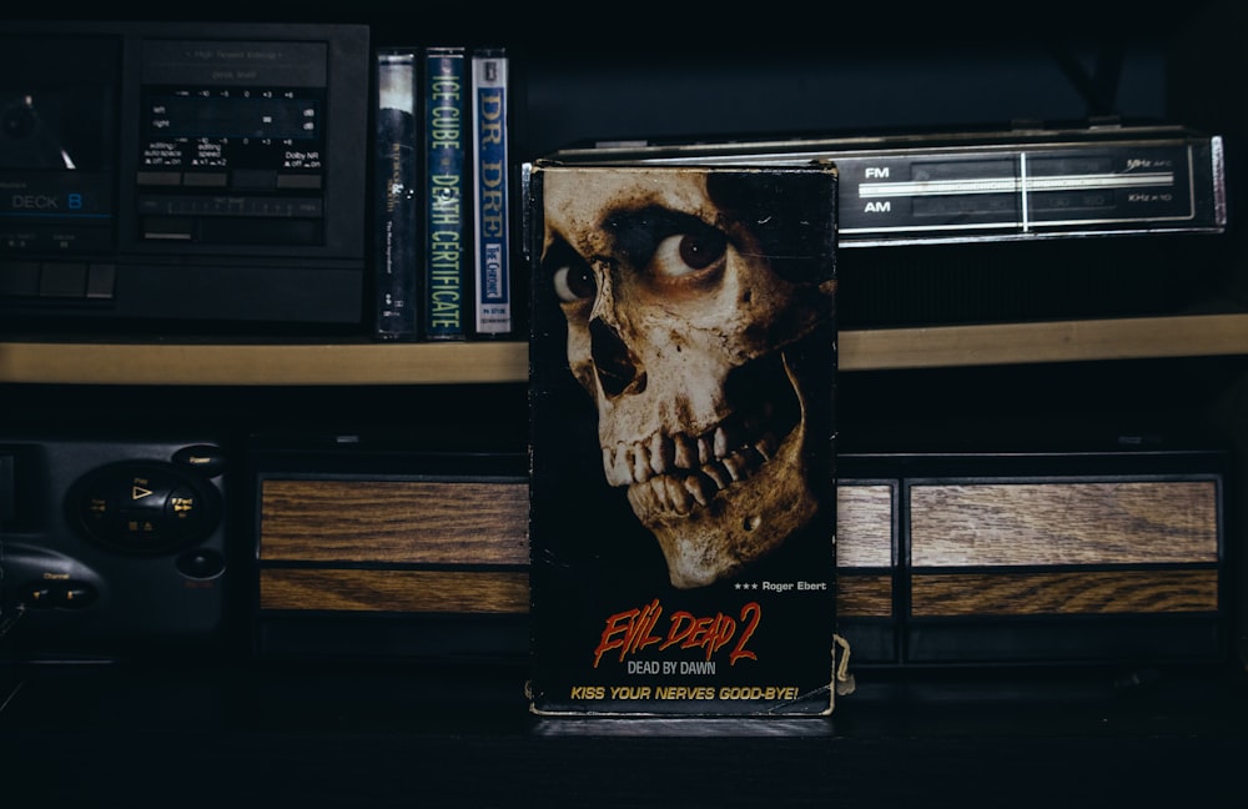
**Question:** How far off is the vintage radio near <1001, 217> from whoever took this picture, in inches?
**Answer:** 23.7 inches.

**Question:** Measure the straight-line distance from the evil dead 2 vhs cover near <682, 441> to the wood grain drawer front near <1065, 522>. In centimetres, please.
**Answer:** 14.6 centimetres.

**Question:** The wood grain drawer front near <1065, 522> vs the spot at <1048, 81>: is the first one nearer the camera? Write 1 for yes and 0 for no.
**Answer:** 1

